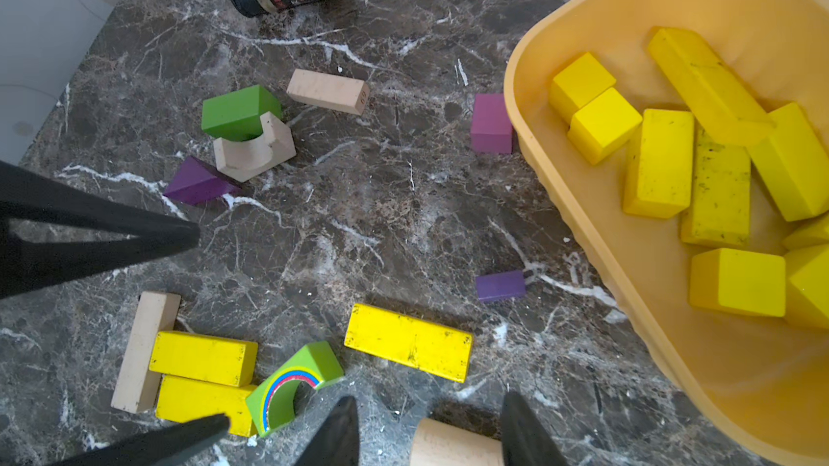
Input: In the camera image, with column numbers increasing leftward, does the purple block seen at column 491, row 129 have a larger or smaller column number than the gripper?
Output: smaller
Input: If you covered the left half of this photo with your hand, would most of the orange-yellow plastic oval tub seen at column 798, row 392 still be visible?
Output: yes
